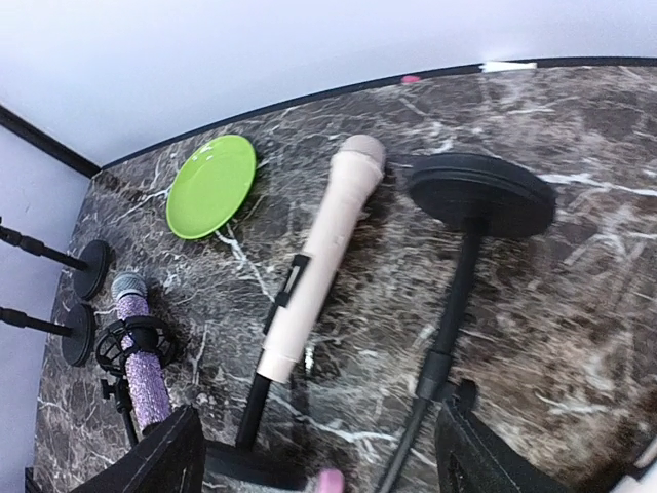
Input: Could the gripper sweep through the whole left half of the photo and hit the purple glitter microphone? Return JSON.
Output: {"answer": "yes"}
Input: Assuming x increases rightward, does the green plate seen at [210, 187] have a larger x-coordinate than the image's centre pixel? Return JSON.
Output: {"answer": "no"}
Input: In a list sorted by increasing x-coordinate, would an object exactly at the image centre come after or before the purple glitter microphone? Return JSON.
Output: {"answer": "after"}
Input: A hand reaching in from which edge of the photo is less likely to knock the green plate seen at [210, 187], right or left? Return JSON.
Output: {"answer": "right"}
